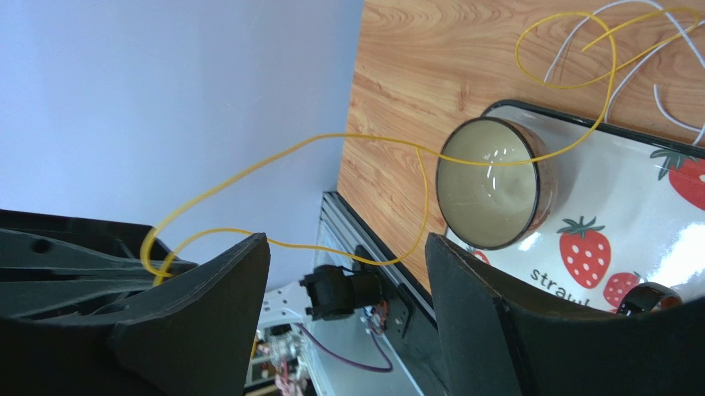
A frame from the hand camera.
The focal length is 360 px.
Can you tell if the point at (554,49) is closer to the camera than the point at (485,75)? (yes/no) -> yes
Can you estimate how far the point at (191,39) is from the point at (554,49)? Measure in centimeters. Reply in plain English. -> Close to 57.4 centimetres.
Say how far the point at (329,285) is from the point at (485,75). Measure in centimeters. Reply in plain English. -> About 38.7 centimetres apart.
From the camera's point of view, is the point at (329,285) or the point at (471,136) farther away? Reply in plain English. -> The point at (329,285) is deeper.
what depth is the point at (332,76) at
Measure in centimeters. Reply in plain English. -> Roughly 75.5 centimetres from the viewpoint.
checking depth order, the point at (310,252) or the point at (191,39) nearer the camera? Reply in plain English. -> It's the point at (191,39).
